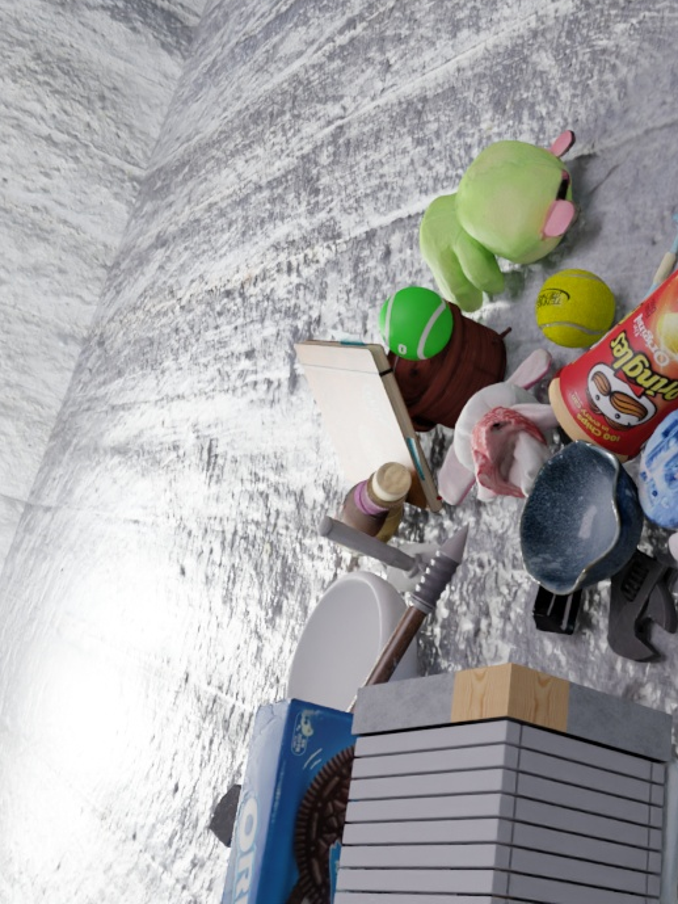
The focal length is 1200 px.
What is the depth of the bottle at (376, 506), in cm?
112.6
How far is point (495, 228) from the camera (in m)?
1.088
